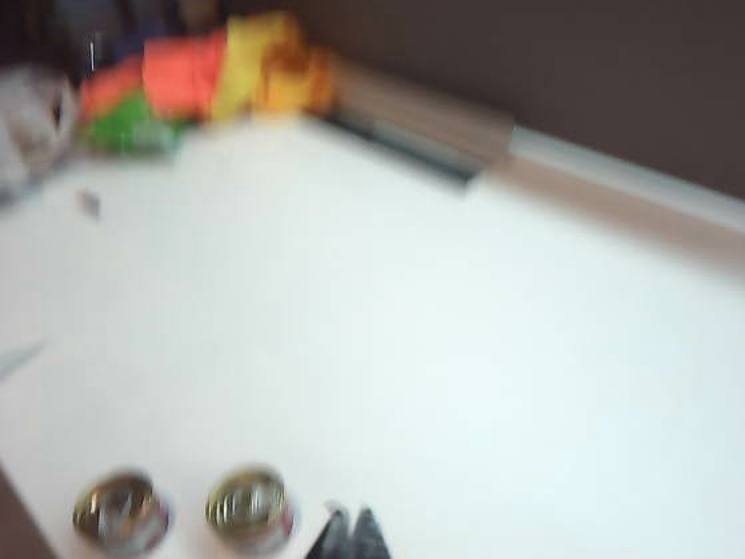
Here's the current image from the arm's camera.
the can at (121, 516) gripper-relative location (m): 0.195 left, 0.276 down, 0.204 forward
